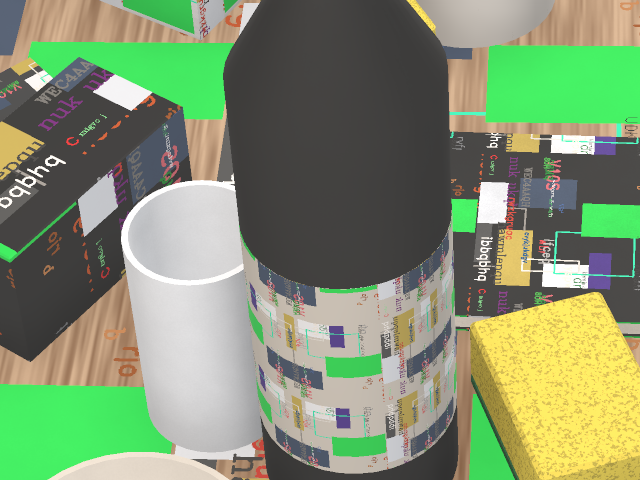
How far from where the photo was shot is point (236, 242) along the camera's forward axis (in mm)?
1136

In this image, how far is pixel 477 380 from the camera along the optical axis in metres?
1.16

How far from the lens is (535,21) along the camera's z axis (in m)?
1.34

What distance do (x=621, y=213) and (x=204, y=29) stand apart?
264 millimetres

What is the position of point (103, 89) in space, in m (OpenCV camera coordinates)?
(-0.106, -0.073, 1.224)

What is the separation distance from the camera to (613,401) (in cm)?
110.5

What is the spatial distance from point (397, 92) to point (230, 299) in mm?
171

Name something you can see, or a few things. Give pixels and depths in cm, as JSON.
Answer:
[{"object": "box", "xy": [76, 194], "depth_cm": 117.3}]

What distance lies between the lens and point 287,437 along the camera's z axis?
108.6cm

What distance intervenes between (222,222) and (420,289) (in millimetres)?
142

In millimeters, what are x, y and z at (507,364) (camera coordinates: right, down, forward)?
(84, 56, 1124)

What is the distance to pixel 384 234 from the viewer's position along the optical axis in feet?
3.23

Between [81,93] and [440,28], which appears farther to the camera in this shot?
[440,28]

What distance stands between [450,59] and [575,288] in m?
0.19

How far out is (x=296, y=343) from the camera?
103.4 cm

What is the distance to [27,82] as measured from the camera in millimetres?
1282

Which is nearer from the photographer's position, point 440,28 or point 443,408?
point 443,408

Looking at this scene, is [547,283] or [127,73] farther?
[127,73]
